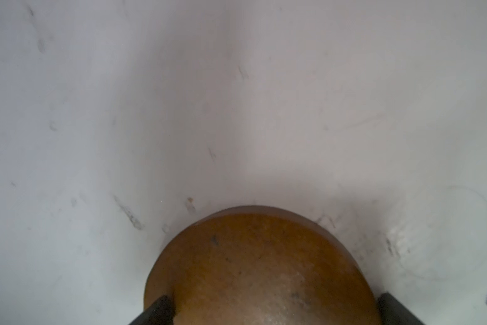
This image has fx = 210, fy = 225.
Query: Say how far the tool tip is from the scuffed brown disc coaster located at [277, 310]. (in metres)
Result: 0.007 m
